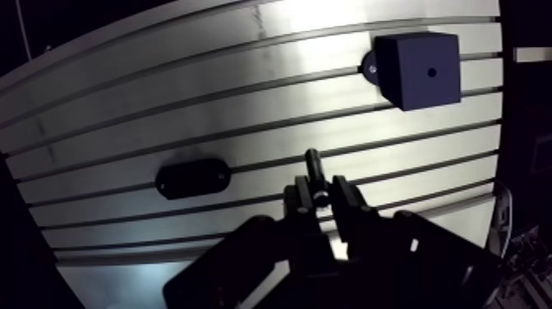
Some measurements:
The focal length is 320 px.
I want to know how far the broad dark housing at (420, 72) is from the camera.
=> 11.1 inches.
Camera-to-pixel (180, 101) range?
=> It's roughly 14.8 inches from the lens.
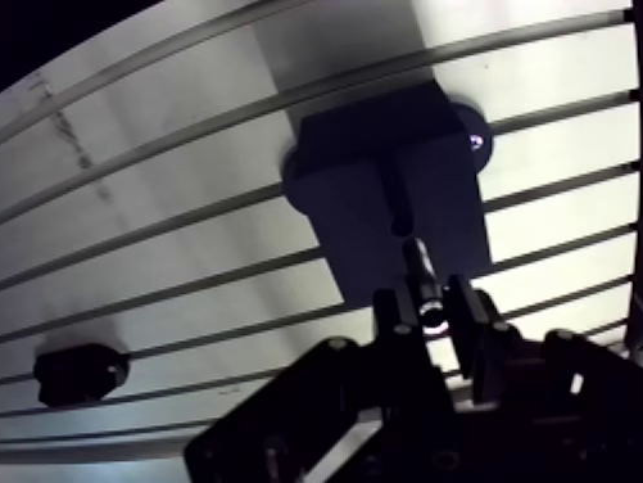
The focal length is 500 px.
I want to know how far pixel (546, 190) is from the camera.
=> 11.2 inches.
Camera-to-pixel (181, 207) range?
=> It's roughly 11.4 inches from the lens.
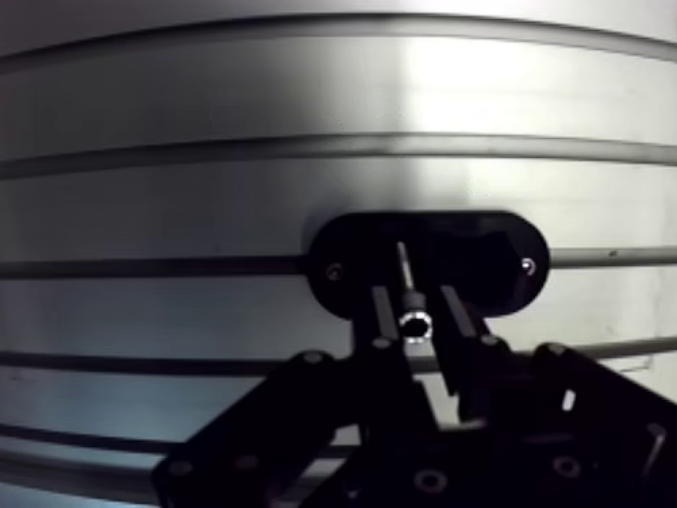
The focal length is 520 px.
I want to know how far the black oval plate at (483, 264) is from the camera.
=> 8.2 inches.
Camera-to-pixel (192, 83) range?
=> It's roughly 7.8 inches from the lens.
